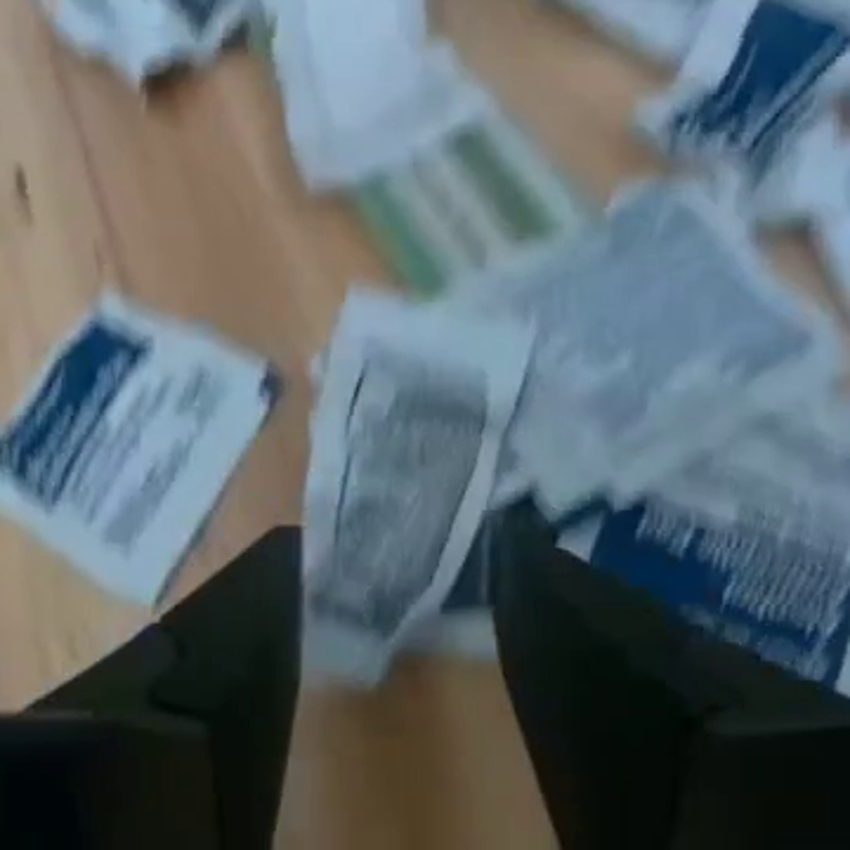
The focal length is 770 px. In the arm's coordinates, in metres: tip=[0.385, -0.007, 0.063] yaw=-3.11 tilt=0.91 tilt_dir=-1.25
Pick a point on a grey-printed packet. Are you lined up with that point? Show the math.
Grey-printed packet: at (393, 482)
Spot straight below the gripper: (427, 593)
Offset right in the picture ≈ -0.003 m
Offset up in the picture ≈ 0.018 m
Picture right, in the arm's axes = (cos(yaw), sin(yaw)) = (cos(-3.11), sin(-3.11)) = (-1.000, -0.032)
Picture up, in the arm's axes = (-sin(yaw), cos(yaw)) = (0.032, -1.000)
Move = offset right × picture right + offset up × picture up = -0.003 × (-1.000, -0.032) + 0.018 × (0.032, -1.000) = (0.004, -0.018) m
Goal = tip + move = (0.385, -0.007) + (0.004, -0.018) = (0.389, -0.025) m
Length of the move = √(0.004² + (-0.018)²) = 0.018 m
Lined up (within 0.02 m)? 0.018 < 0.02, so yes
